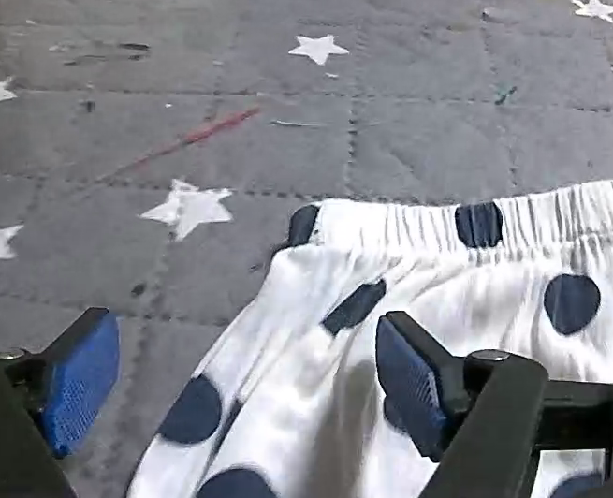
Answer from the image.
> I want to know how far point <119, 62> is from the grey star-print table cover near <244, 79>. [inches]
2.3 inches
> Could you estimate how far the grey star-print table cover near <244, 79> is from the camera (inches)?
10.7 inches
> how far away is point <138, 28> from point <201, 48>
[inches]
1.5 inches
> Check the photo: how much farther is point <119, 62> than point <604, 204> (inches)?
3.0 inches
> Is point <439, 178> farther from the camera than point <138, 28>, or is it the other way around?
Point <138, 28>
